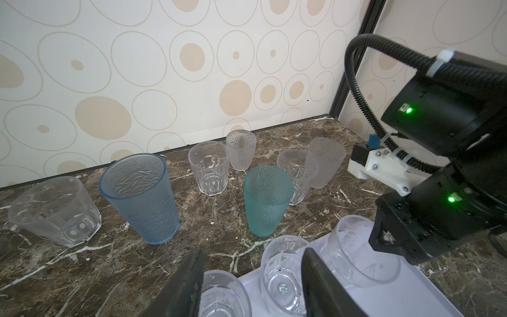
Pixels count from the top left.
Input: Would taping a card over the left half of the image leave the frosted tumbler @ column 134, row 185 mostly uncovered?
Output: no
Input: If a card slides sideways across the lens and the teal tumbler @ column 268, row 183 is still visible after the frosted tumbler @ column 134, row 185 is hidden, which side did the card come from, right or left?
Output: left
